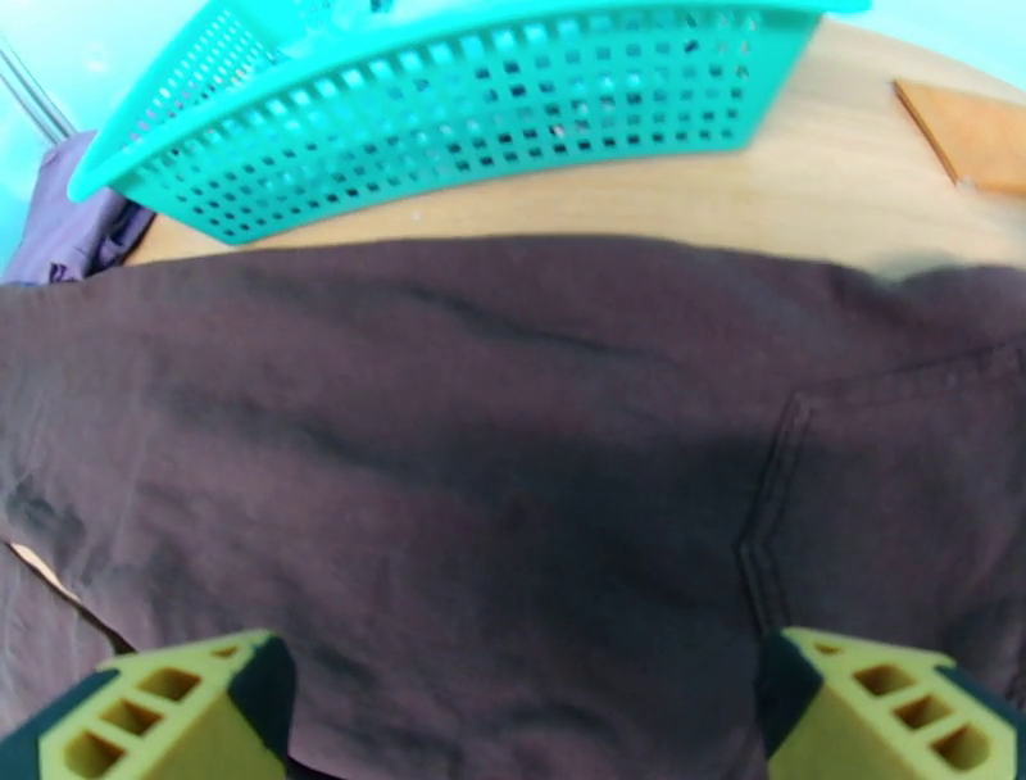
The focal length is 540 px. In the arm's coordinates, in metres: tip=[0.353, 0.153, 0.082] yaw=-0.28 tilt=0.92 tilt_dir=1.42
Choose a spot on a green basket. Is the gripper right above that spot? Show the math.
Green basket: at (276, 119)
Spot straight below the gripper: (571, 658)
Error right in the picture ≈ -0.092 m
Error up in the picture ≈ 0.169 m
Picture right, in the arm's axes = (cos(yaw), sin(yaw)) = (cos(-0.28), sin(-0.28)) = (0.961, -0.276)
Picture up, in the arm's axes = (-sin(yaw), cos(yaw)) = (0.276, 0.961)
Move = error right × picture right + error up × picture up = -0.092 × (0.961, -0.276) + 0.169 × (0.276, 0.961) = (-0.042, 0.188) m
New position = tip + move = (0.353, 0.153) + (-0.042, 0.188) = (0.311, 0.341) m
Length of the move = √((-0.042)² + 0.188²) = 0.193 m
Lined up (within 0.02 m)? 0.193 ≥ 0.02, so no
